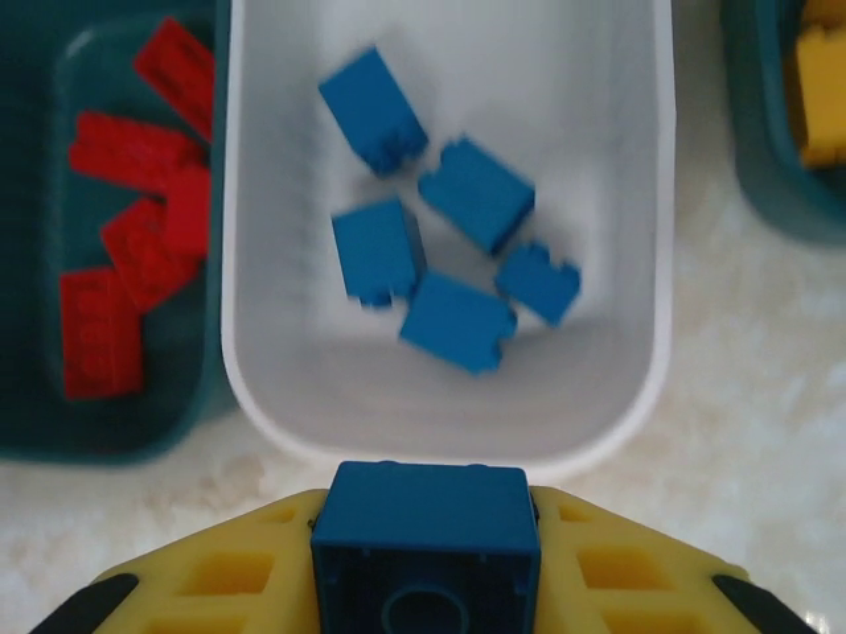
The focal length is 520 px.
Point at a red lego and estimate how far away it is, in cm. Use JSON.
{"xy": [101, 322], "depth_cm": 26.7}
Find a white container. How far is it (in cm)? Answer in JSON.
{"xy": [559, 85], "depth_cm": 23.9}
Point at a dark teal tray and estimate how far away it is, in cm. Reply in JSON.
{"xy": [69, 52], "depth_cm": 29.8}
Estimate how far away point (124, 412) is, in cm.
27.9
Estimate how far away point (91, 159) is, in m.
0.272
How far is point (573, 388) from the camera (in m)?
0.236
